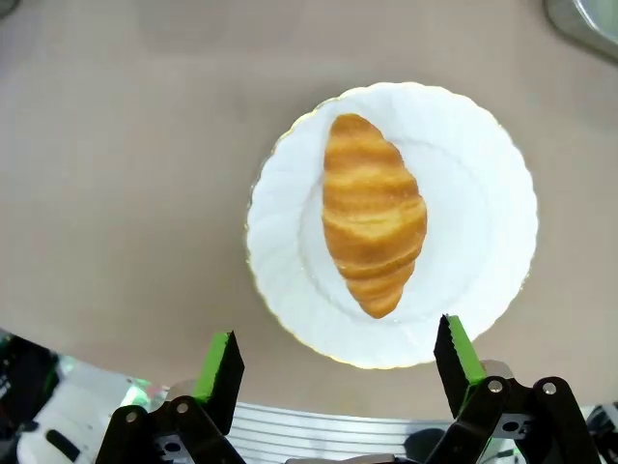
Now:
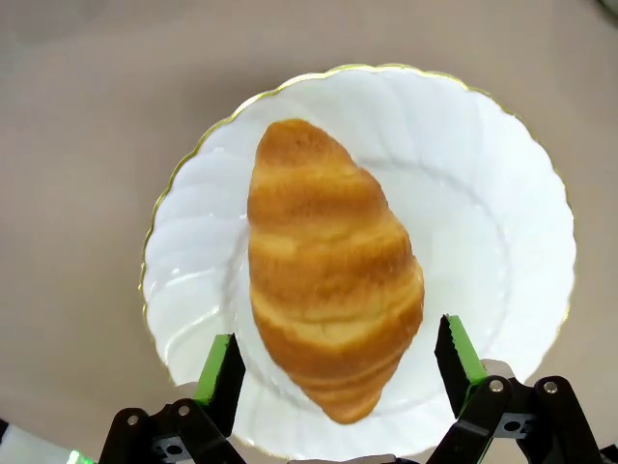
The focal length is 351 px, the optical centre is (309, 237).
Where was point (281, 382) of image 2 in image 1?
[333, 291]
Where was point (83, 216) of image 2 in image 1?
[203, 171]
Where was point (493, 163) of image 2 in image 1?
[471, 142]
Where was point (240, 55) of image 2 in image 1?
[316, 74]
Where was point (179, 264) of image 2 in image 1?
[274, 201]
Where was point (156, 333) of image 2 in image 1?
[251, 251]
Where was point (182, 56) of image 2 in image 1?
[280, 72]
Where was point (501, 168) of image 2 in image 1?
[477, 145]
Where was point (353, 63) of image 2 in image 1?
[384, 81]
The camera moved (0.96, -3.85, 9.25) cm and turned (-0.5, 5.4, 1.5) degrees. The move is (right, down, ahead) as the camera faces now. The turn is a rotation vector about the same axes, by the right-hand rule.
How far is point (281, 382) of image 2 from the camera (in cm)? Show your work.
Match in image 1: (333, 291)
Lens distortion: too large to triangulate
Depth ≈ 17.8 cm
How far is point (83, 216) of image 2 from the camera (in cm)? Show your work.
Match in image 1: (203, 171)
Lens distortion: too large to triangulate
Depth ≈ 15.3 cm
